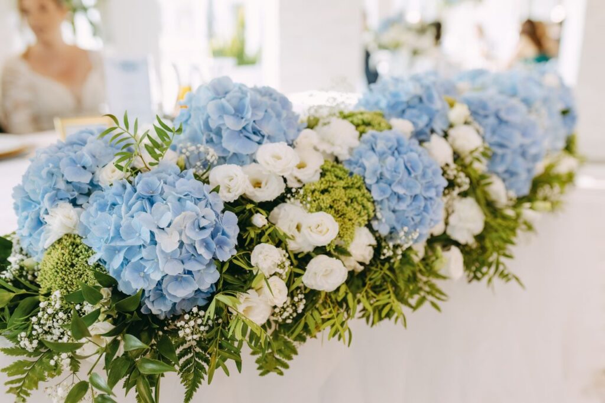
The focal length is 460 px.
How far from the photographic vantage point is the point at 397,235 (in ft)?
2.59

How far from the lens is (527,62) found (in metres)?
2.79

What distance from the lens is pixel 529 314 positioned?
1.32 m

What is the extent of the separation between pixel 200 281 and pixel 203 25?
5.43 m

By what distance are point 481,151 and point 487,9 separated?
320 inches

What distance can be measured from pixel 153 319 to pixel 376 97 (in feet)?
2.32

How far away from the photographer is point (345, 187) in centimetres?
78

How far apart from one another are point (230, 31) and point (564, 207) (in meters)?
5.25

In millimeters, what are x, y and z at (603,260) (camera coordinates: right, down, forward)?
(1129, 223, 1728)

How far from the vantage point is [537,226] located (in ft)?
4.50

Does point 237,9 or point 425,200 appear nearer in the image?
point 425,200

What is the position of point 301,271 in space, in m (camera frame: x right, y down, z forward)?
(0.00, 0.10, 0.69)

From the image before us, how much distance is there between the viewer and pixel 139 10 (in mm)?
3551

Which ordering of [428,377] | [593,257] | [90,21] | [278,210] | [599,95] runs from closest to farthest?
[278,210] < [428,377] < [593,257] < [599,95] < [90,21]

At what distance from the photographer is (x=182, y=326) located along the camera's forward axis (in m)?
0.63

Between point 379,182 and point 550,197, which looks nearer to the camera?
point 379,182

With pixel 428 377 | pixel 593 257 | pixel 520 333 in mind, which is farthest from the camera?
pixel 593 257

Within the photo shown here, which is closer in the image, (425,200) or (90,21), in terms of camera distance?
(425,200)

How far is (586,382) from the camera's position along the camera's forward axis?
4.65 ft

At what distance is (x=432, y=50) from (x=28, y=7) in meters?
2.17

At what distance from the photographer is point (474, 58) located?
536 centimetres

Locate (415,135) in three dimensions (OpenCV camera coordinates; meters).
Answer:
(0.24, -0.14, 1.00)

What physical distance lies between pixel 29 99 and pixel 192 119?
207 cm
